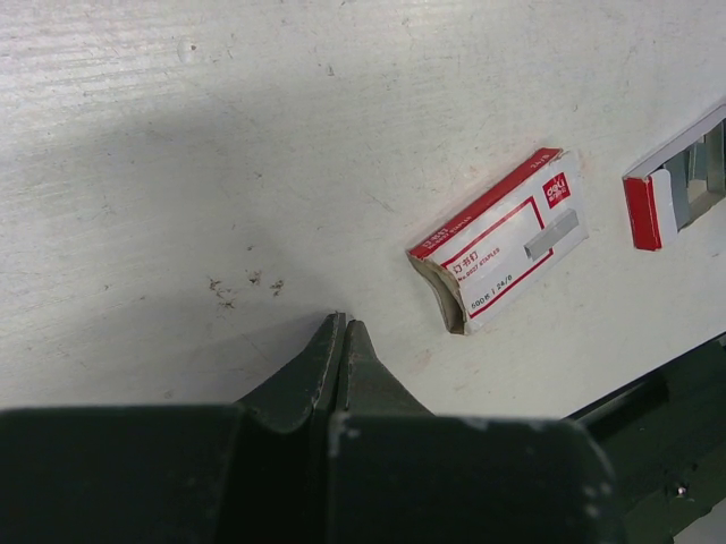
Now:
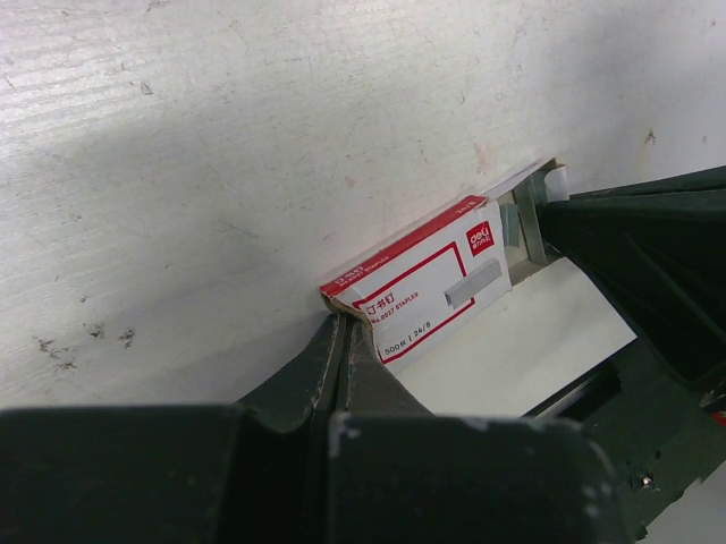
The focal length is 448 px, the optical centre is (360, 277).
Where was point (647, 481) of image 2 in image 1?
[681, 490]
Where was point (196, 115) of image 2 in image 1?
[363, 98]
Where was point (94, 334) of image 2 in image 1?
[252, 280]
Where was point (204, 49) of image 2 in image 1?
[379, 41]
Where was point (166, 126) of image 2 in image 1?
[338, 105]
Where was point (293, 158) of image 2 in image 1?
[432, 144]
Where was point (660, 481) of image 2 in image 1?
[695, 492]
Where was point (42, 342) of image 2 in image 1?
[212, 282]
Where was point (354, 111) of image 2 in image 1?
[486, 109]
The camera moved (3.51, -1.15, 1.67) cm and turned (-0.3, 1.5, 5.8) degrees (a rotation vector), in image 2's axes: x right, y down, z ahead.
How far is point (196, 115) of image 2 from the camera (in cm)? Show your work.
In image 1: (363, 98)
Lens distortion: small
With the camera's turn undone = (363, 98) rotated by (0.3, -1.5, -5.8) degrees = (333, 96)
Disparity in x = 333 - 196 = 137 px
Pixels from centre = 333 - 360 = -27 px
Depth = (focal length * move right - pixels from centre * move ahead) / disparity = (448 * 3.51 - (-27) * 1.67) / 137 = (1572.48 - (-45.09)) / 137 = 1617.57 / 137 = 11.8 cm
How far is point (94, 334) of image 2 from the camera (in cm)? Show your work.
In image 1: (252, 280)
Lens distortion: small
With the camera's turn undone = (252, 280) rotated by (0.3, -1.5, -5.8) degrees = (240, 289)
Disparity in x = 240 - 94 = 146 px
Pixels from centre = 240 - 360 = -120 px
Depth = (focal length * move right - pixels from centre * move ahead) / disparity = (448 * 3.51 - (-120) * 1.67) / 146 = (1572.48 - (-200.4)) / 146 = 1772.88 / 146 = 12.1 cm
